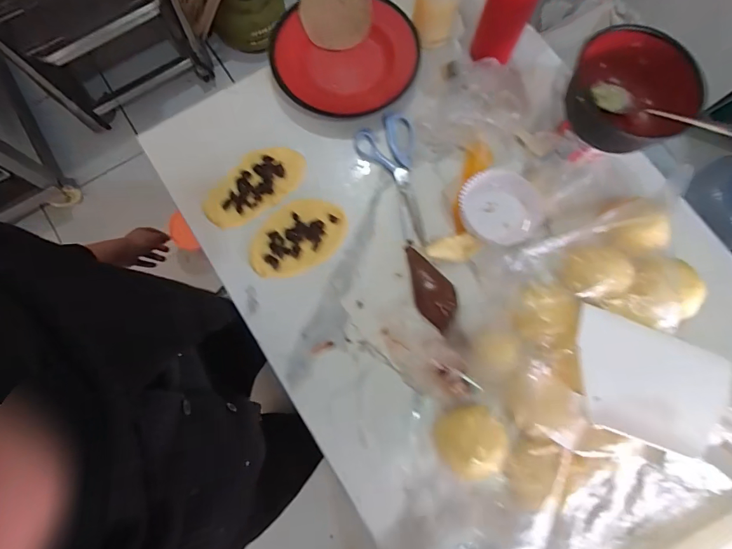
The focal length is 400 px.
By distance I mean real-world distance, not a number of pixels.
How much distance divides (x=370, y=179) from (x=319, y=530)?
3.697 feet

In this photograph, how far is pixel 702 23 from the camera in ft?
3.92

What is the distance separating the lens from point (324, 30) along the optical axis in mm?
610

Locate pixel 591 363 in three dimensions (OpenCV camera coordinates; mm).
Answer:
(250, 99, 448)

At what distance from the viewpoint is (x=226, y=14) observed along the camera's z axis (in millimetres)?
1381

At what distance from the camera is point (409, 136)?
1.947 ft

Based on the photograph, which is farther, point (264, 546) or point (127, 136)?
point (127, 136)

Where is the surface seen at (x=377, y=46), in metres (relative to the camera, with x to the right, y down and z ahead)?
(0.017, -0.342, 0.608)

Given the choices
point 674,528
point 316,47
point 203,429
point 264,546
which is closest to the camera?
point 203,429

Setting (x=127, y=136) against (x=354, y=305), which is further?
(x=127, y=136)

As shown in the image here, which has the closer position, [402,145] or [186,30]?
[402,145]

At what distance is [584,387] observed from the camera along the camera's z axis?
1.431 feet

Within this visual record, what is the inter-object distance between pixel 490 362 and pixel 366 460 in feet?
0.61

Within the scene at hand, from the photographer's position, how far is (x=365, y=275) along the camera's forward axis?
1.783ft

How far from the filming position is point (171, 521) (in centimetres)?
17.1

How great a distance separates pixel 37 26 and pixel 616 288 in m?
1.48

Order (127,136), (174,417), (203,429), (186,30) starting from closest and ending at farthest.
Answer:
(174,417) < (203,429) < (186,30) < (127,136)

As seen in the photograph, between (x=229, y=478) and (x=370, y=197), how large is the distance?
388 mm

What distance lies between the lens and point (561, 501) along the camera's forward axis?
426 mm

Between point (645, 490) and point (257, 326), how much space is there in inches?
19.57

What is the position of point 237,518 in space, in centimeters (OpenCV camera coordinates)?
(-9.2, 17.3, 28.8)

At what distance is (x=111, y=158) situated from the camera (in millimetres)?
1485

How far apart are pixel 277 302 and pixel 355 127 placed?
0.28 m
